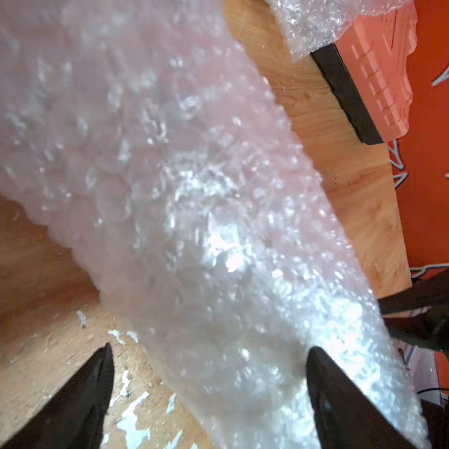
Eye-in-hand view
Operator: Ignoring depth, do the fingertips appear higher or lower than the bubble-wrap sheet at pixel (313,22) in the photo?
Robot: lower
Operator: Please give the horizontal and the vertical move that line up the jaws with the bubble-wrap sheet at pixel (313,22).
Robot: right by 8.8 cm / up by 13.1 cm
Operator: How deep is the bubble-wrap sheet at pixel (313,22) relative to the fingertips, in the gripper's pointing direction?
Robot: 20.3 cm
